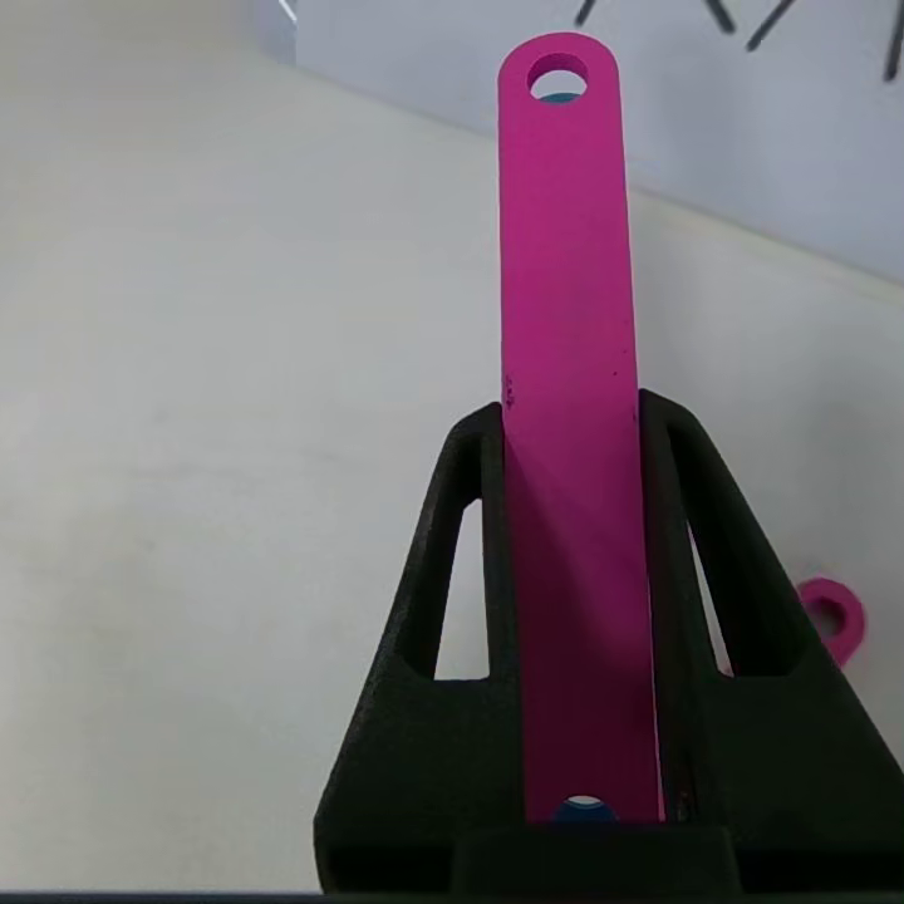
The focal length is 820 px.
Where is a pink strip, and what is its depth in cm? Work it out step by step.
Position in the image: (564, 314)
Opposite edges: (504, 433), (639, 424)
Size in pixels = √((639 - 504)² + (433 - 424)²) = 135 px
Real size ≈ 2.0 cm
Distance = focal length × real size / size in pixels = 820 × 2.0 / 135 = 12.1 cm
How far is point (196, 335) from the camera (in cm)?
22.7
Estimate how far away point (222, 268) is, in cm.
23.3
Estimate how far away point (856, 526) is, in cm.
18.8
